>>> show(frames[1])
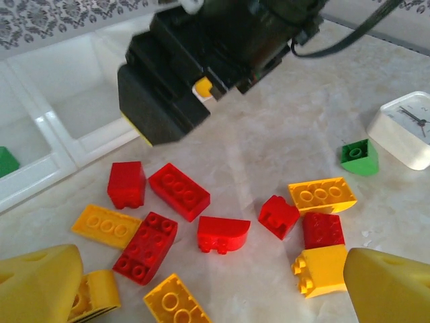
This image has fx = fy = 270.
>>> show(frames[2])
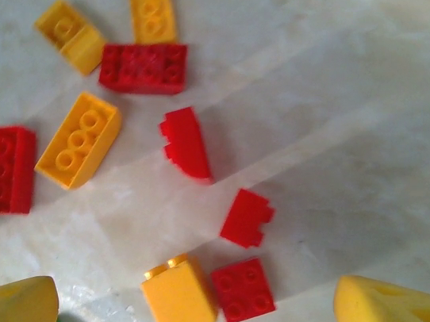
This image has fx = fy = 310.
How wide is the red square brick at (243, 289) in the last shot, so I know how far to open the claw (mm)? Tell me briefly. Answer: About 31 mm, judging by the image.
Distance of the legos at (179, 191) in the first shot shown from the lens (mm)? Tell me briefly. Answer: Its depth is about 285 mm.
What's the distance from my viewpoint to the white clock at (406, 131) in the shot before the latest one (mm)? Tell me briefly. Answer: About 306 mm.
